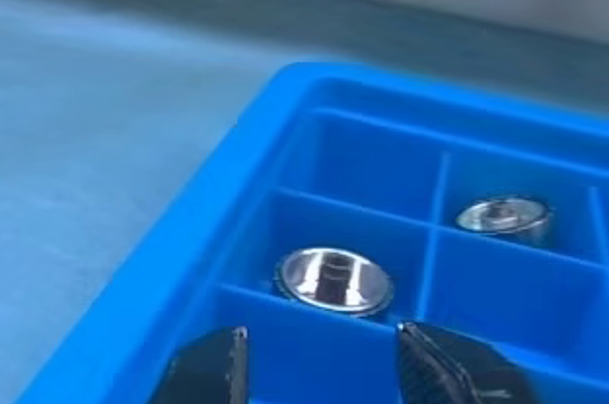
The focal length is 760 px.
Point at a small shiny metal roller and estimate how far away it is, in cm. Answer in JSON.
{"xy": [325, 278], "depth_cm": 21.4}
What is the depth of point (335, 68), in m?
0.263
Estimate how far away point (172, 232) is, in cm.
18.3
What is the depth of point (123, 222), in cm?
28.1
